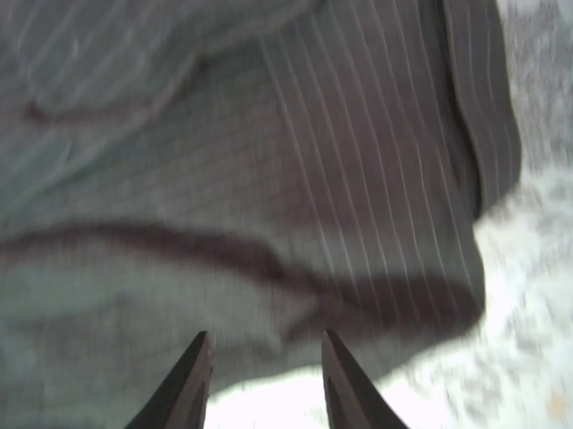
distance from camera to the cloth @ (224, 167) (mm)? Leave out the unit. 164
I want to know how far the point at (32, 376) is from the camera. In mm, please. Leave out the unit. 170
Looking at this photo, what's the depth of the point at (127, 167) (mm)? Leave out the unit. 159
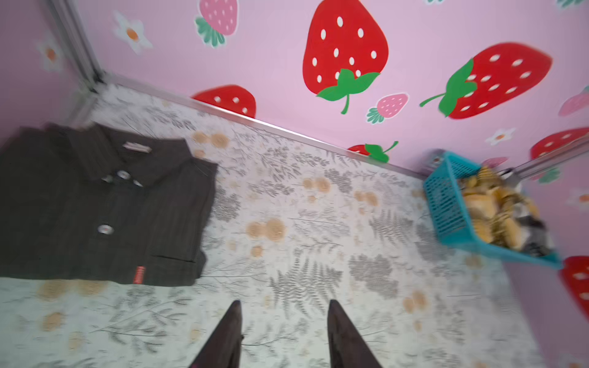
distance from camera to the folded charcoal shirt @ (80, 207) (mm)? Leave out the unit. 297
I want to know how far the point at (445, 346) is from the camera. In mm, please. Leave out the unit. 426
Looking at this photo, what's the depth of the point at (105, 346) (mm)? Leave out the unit. 262
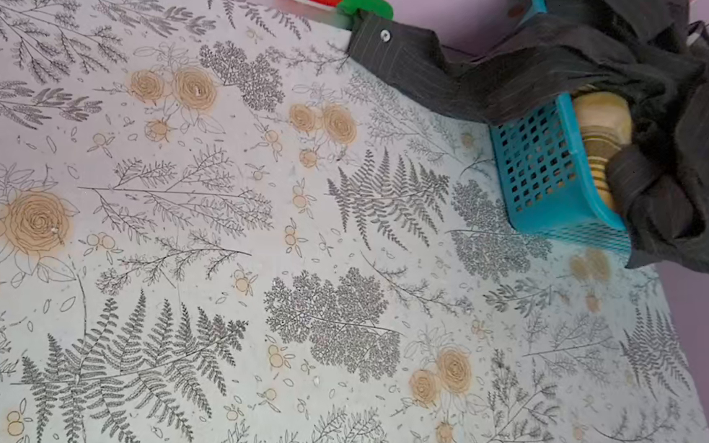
distance from camera to the point at (234, 405) (mm)? Leave out the unit. 322
I want to know how far the point at (381, 399) is from the camera. In mm, please. Leave out the unit. 395
Looking at this photo, what's the depth of the point at (229, 235) (mm)? Leave out the unit. 365
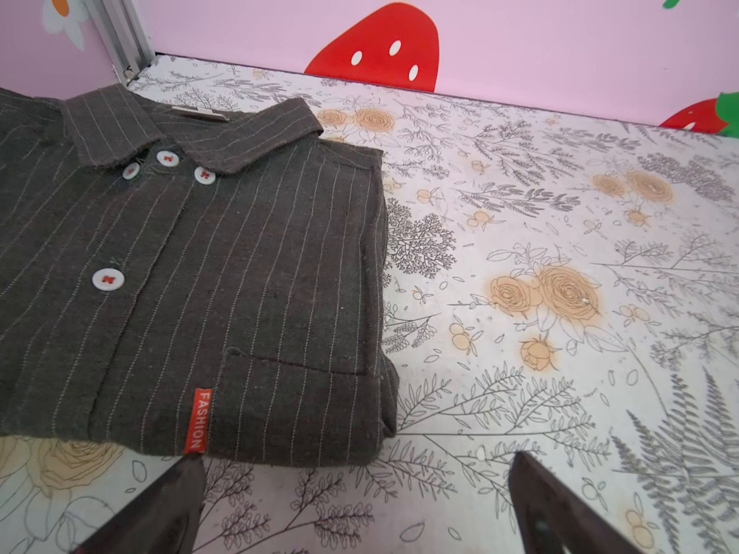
distance from camera to the point at (49, 363) (mm)? Leave out the unit. 119
I want to know how far the point at (53, 474) is from the camera. In mm, please. Leave out the unit. 121
Looking at this photo, what's the depth of the shirt @ (159, 287) (mm)? Leave out the unit. 146
